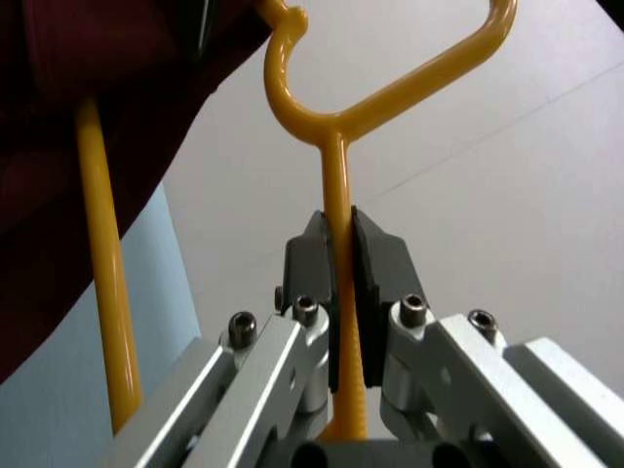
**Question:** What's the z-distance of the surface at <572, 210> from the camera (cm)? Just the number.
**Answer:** 79.0

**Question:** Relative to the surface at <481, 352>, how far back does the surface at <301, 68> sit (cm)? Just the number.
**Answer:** 84.8

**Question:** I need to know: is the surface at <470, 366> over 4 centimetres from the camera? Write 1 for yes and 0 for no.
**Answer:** 1

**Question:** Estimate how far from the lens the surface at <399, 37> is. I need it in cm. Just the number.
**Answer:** 96.5

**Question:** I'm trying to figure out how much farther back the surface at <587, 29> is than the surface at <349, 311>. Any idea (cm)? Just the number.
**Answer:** 86.3

